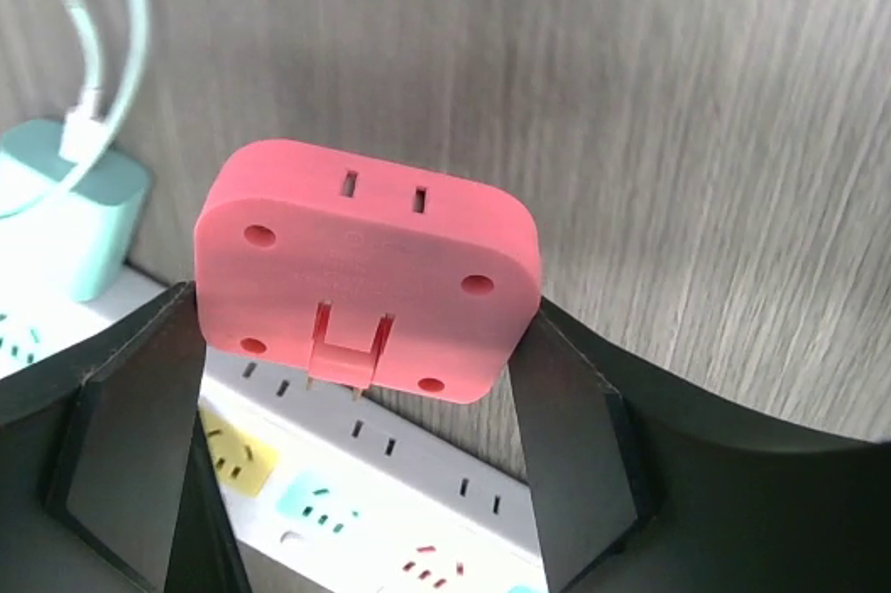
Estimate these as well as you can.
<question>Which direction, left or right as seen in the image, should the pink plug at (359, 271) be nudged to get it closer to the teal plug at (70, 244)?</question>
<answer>left</answer>
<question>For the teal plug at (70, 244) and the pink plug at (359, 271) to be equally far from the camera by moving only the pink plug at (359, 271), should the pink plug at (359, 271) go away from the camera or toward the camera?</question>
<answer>away from the camera</answer>
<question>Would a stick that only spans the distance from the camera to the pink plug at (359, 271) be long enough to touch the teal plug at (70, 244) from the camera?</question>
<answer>no</answer>
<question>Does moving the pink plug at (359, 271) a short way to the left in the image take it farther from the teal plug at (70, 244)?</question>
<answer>no</answer>
